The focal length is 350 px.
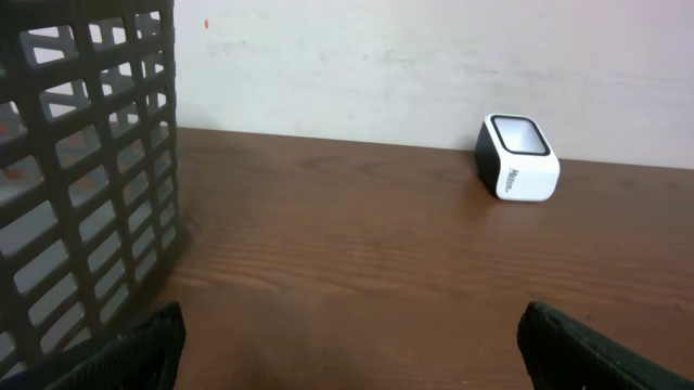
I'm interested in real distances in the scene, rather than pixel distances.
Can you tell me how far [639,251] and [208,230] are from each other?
510 mm

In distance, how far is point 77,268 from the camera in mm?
184

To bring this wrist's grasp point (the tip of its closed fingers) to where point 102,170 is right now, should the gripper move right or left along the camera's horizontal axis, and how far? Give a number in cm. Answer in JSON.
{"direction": "left", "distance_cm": 14.1}

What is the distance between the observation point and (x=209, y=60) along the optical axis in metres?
0.546

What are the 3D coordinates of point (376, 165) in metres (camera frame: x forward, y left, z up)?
(0.551, -0.042, 0.048)

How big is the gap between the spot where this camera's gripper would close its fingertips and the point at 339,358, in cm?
19.8

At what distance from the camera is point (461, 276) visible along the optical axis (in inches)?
14.14

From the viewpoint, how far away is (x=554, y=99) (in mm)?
593

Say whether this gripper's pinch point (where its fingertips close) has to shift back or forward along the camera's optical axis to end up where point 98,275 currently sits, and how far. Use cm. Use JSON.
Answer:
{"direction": "forward", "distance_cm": 10.8}

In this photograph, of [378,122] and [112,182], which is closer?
[112,182]

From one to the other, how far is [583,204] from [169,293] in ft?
1.791

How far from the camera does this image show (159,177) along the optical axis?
0.829 ft

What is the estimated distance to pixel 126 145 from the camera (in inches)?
8.03

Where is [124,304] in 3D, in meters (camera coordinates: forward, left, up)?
(0.241, 0.156, -0.075)

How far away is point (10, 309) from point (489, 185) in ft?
1.659

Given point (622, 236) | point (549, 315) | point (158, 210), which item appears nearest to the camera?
point (549, 315)

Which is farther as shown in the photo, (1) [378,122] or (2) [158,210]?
(1) [378,122]

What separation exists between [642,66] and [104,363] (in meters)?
0.765

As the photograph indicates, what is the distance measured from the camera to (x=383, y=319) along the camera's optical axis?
307 millimetres

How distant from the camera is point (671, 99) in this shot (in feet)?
1.965

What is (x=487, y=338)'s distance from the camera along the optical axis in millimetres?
298

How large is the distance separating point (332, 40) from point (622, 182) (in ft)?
1.749

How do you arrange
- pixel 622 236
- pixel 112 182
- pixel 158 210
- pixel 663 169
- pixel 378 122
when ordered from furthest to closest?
pixel 663 169, pixel 378 122, pixel 622 236, pixel 158 210, pixel 112 182

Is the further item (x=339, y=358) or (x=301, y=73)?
(x=301, y=73)

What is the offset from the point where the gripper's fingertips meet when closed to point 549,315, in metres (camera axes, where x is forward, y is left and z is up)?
(-0.013, -0.048, 0.005)

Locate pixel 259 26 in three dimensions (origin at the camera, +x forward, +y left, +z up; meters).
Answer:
(0.522, 0.134, 0.253)
